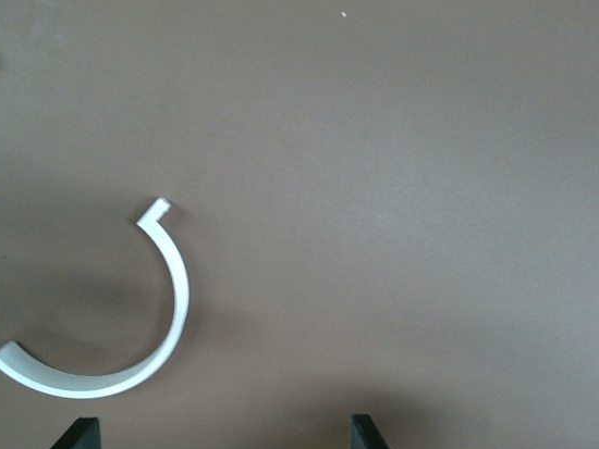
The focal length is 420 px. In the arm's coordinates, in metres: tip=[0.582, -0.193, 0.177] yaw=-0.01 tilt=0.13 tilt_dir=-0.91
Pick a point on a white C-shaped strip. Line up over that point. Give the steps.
White C-shaped strip: pixel (12, 359)
Going straight down, the gripper lands at: (222, 300)
Offset right in the image ≈ -0.163 m
Offset up in the image ≈ -0.036 m
Image right, in the arm's axes = (cos(yaw), sin(yaw)) = (cos(-0.01), sin(-0.01)) = (1.000, -0.010)
Image up, in the arm's axes = (-sin(yaw), cos(yaw)) = (0.010, 1.000)
Move = offset right × image right + offset up × image up = -0.163 × (1.000, -0.010) + (-0.036) × (0.010, 1.000) = (-0.163, -0.034) m
New position = tip + move = (0.582, -0.193) + (-0.163, -0.034) = (0.419, -0.227) m
Length of the move = √((-0.163)² + (-0.034)²) = 0.167 m
Lined up already (within 0.02 m)? 0.167 ≥ 0.02, so no
